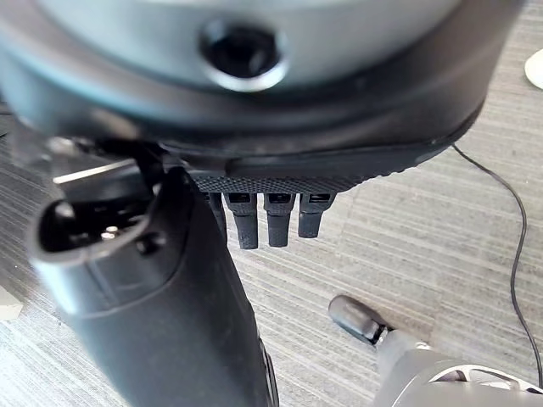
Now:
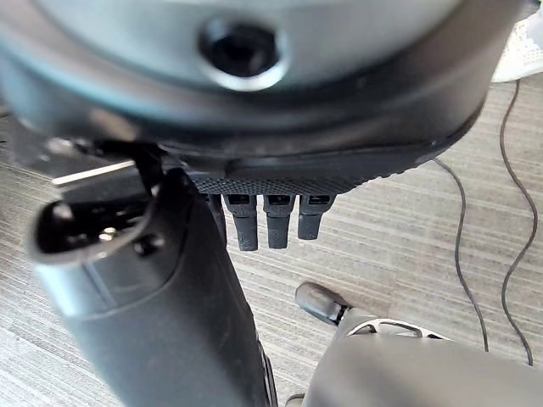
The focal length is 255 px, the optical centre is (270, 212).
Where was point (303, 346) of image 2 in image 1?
[334, 362]
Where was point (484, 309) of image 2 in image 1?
[539, 343]
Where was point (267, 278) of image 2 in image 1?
[300, 287]
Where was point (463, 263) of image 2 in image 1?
[519, 289]
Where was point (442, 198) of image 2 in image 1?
[499, 217]
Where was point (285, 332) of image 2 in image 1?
[315, 345]
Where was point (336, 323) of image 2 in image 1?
[372, 342]
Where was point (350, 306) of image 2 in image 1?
[389, 326]
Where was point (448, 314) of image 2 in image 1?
[499, 344]
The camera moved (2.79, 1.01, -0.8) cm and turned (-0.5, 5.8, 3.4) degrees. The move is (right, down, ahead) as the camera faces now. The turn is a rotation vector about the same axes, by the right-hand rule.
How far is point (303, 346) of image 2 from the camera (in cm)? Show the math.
Same point in image 1: (334, 362)
Lens distortion: small
Corrected for the turn = (334, 362) rotated by (0.5, -5.8, -3.4) degrees = (315, 353)
Disparity in x = 315 − 303 = 12 px
Pixels from centre = 315 − 270 = 45 px
Depth = (focal length × move right − pixels from centre × move ahead) ÷ disparity = (255 × 2.79 − 45 × (-0.8)) ÷ 12 = (711.45 − (-36)) ÷ 12 = 747.45 ÷ 12 = 62.3 cm
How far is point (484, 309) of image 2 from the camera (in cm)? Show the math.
Same point in image 1: (539, 343)
Lens distortion: too large to triangulate
Depth ≈ 55.4 cm
